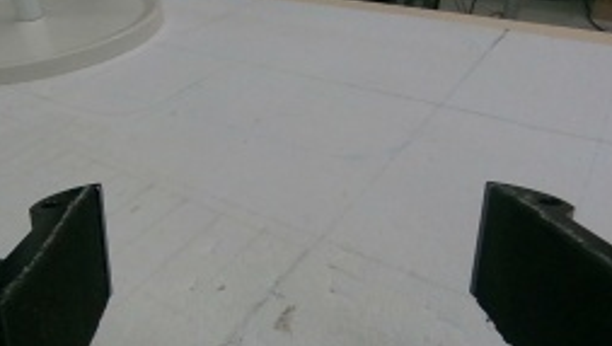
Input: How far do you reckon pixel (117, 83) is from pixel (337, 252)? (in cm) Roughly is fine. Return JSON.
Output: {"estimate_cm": 20}
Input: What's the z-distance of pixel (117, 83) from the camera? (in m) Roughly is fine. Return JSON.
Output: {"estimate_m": 0.32}
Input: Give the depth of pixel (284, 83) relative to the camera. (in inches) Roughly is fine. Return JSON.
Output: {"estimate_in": 12}
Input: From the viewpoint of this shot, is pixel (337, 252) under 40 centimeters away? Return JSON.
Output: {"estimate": true}
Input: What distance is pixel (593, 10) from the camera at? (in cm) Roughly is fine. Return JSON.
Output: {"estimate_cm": 239}
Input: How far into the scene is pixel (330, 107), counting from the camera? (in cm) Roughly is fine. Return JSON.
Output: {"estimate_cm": 29}
